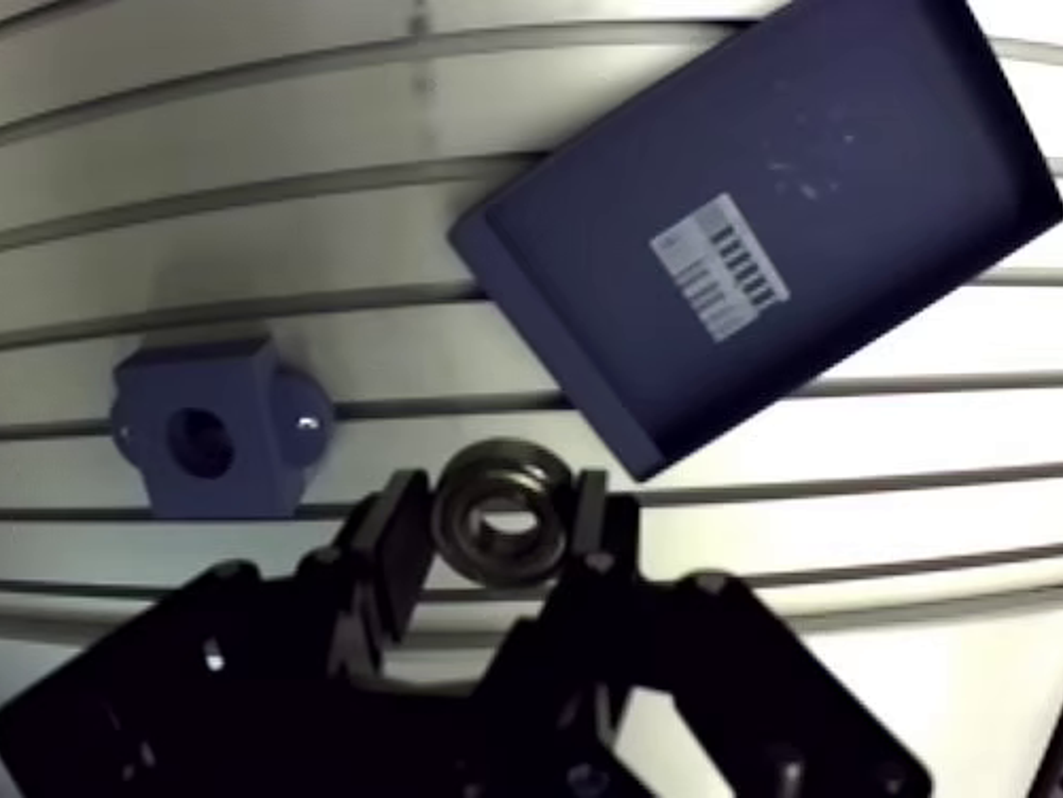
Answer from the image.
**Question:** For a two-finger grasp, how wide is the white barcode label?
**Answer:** 3.5 cm

